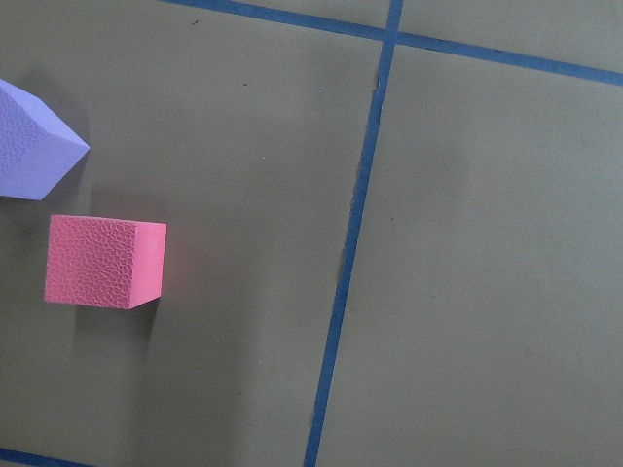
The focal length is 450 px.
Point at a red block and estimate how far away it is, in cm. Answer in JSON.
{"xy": [104, 261], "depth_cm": 31.0}
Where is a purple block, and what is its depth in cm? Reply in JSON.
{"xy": [29, 152], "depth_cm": 31.2}
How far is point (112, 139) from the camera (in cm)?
36.9
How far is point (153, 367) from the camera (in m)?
0.37
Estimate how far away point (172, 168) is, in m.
0.37
